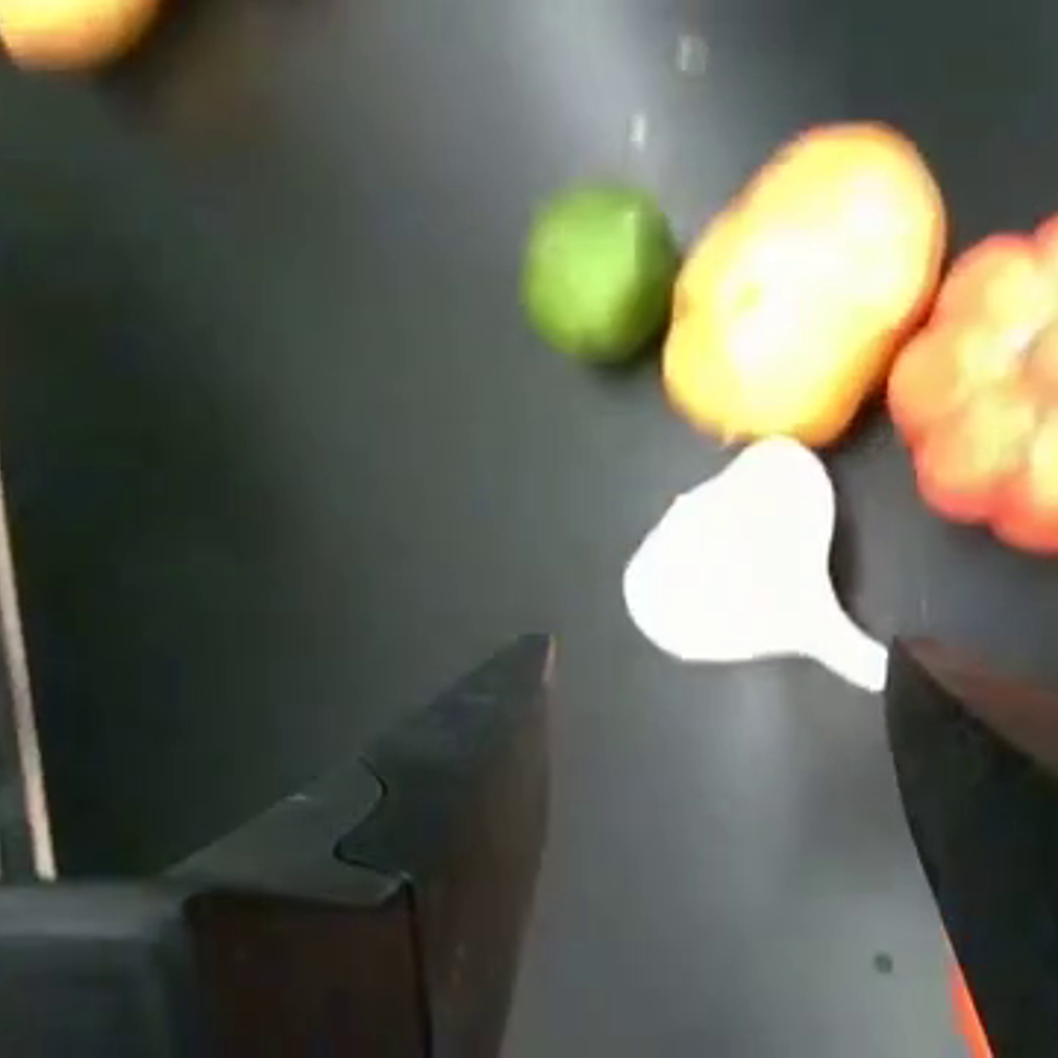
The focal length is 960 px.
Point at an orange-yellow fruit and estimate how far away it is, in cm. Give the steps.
Location: (806, 271)
Opposite edges: (714, 434), (898, 133)
Size in pixels = sqrt((898 - 714)^2 + (434 - 133)^2) = 353 px
Real size: about 9.2 cm
Distance = focal length * real size / size in pixels = 960 * 9.2 / 353 = 25.0 cm
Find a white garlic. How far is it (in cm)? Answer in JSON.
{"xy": [745, 559], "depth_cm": 24.7}
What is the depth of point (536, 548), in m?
0.31
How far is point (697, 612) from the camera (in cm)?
24.6
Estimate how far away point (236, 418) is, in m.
0.35
